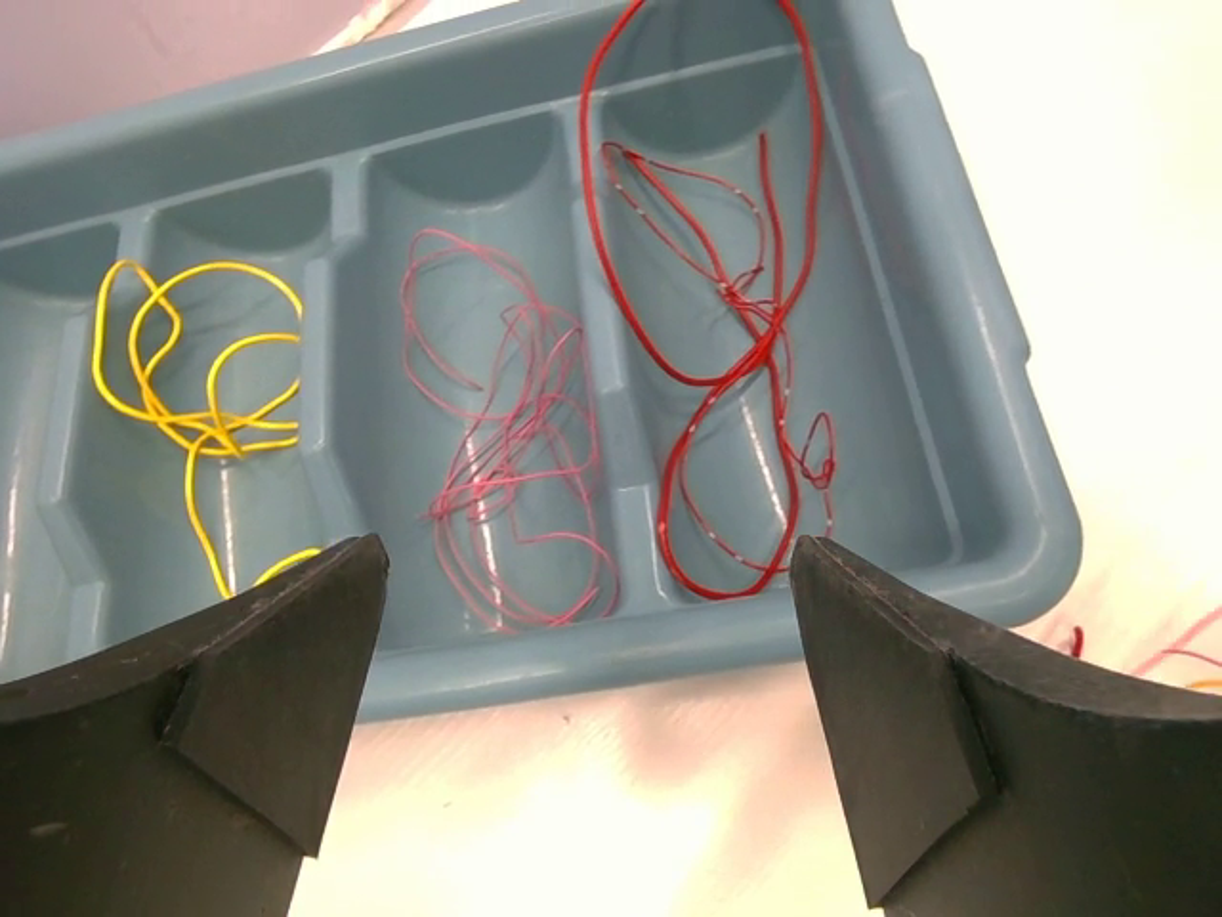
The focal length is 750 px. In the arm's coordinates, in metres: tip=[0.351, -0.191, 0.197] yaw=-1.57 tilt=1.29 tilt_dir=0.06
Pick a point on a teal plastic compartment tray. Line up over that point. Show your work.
Teal plastic compartment tray: at (302, 170)
Where the gripper would land: (657, 630)
Gap right in the image ~ -0.180 m
Gap up in the image ~ 0.245 m
Image right, in the arm's axes = (cos(yaw), sin(yaw)) = (cos(-1.57), sin(-1.57)) = (0.001, -1.000)
Image up, in the arm's axes = (-sin(yaw), cos(yaw)) = (1.000, 0.001)
Move = gap right * image right + gap up * image up = -0.180 * (0.001, -1.000) + 0.245 * (1.000, 0.001) = (0.245, 0.180) m
Target = tip + move = (0.351, -0.191) + (0.245, 0.180) = (0.596, -0.011) m
Length of the move = sqrt(0.245**2 + 0.180**2) = 0.304 m
Lined up to begin with (within 0.02 m)? 0.304 >= 0.02, so no
